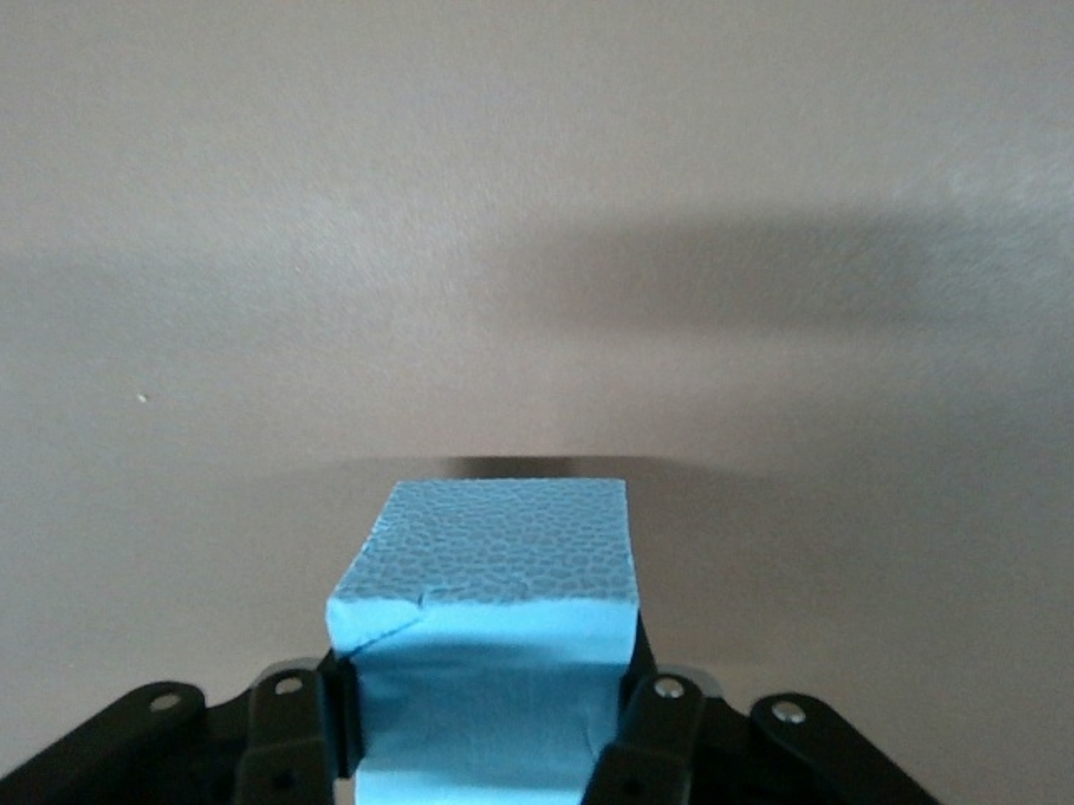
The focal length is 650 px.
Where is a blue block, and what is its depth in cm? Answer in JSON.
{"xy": [482, 611], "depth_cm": 12.4}
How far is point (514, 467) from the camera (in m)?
0.20
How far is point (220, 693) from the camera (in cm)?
22.7
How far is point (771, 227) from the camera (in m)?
0.18
